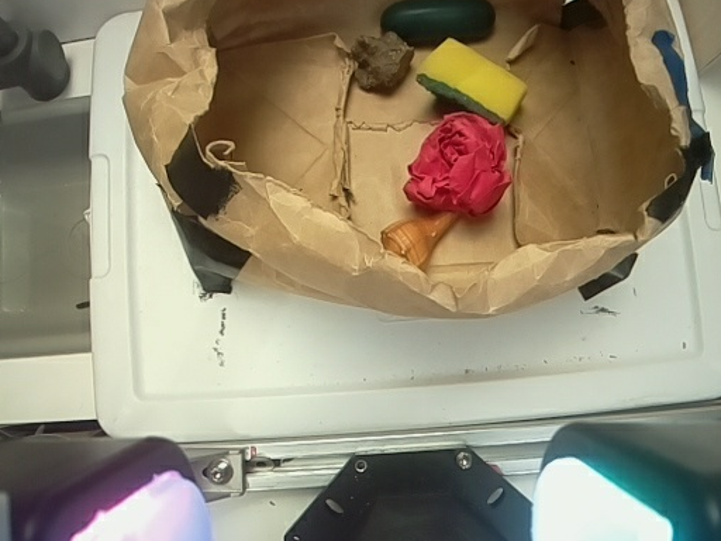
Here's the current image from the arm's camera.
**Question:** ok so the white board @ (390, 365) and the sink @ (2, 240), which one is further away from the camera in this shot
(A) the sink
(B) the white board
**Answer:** A

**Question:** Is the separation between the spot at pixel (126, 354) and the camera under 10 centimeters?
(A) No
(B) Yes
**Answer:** A

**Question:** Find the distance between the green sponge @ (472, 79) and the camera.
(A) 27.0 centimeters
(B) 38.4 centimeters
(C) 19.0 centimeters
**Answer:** A

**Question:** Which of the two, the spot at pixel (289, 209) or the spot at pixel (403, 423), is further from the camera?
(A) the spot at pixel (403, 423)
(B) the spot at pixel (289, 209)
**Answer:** A

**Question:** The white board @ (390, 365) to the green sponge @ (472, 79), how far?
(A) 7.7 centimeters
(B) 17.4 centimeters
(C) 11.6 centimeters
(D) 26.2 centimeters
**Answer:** B

